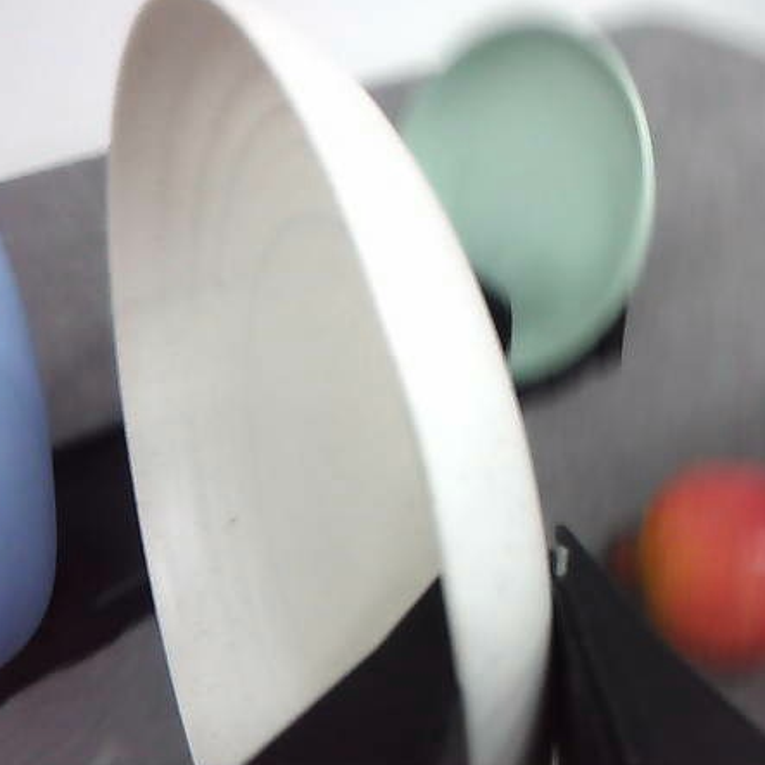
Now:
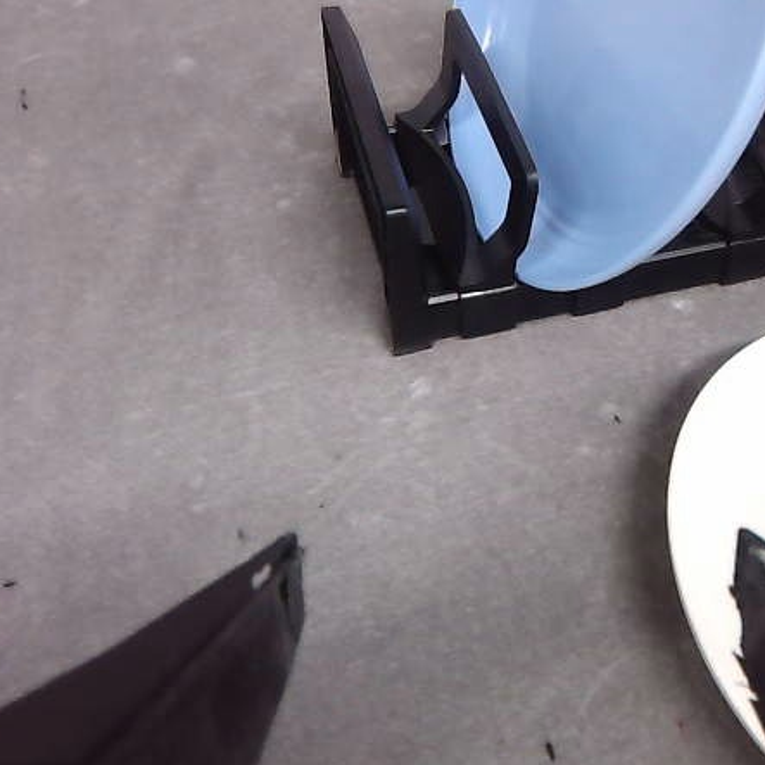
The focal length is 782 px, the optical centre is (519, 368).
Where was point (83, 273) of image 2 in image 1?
out of view
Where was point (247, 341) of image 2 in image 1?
out of view
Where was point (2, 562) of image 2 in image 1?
out of view
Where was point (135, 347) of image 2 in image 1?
out of view
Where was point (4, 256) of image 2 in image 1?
out of view
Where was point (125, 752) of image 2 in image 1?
on the gripper
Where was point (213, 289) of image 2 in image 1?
out of view
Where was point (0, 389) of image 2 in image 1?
out of view
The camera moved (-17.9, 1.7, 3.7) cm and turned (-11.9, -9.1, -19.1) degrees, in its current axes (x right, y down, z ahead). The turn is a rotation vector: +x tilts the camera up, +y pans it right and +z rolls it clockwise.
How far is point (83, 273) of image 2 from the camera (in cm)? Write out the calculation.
In image 1: out of view, so can't triangulate
Estimated depth ≈ 33.0 cm
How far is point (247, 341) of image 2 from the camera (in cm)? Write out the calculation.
In image 1: out of view, so can't triangulate
Estimated depth ≈ 31.9 cm
